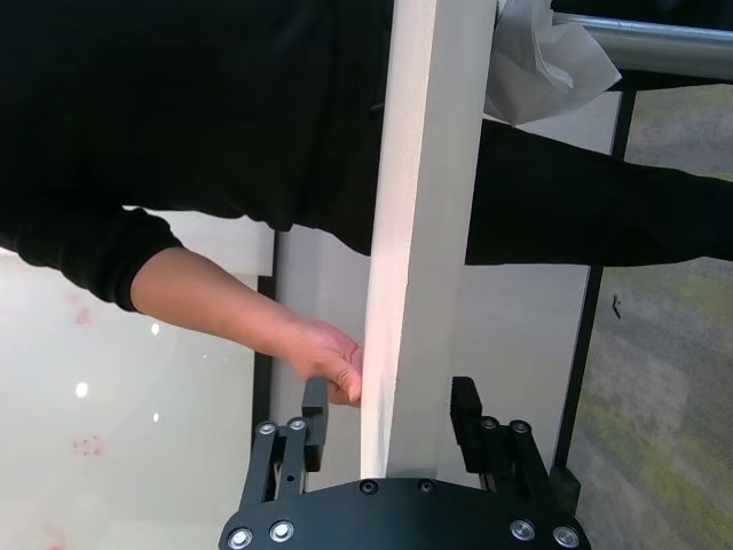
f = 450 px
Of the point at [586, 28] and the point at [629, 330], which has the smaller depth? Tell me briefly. The point at [586, 28], by the look of it.
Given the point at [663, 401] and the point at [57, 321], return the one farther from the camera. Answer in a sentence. It's the point at [57, 321].
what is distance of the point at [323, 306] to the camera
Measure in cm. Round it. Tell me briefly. Roughly 136 cm.
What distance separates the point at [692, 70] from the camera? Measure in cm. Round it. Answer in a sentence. That's 30 cm.
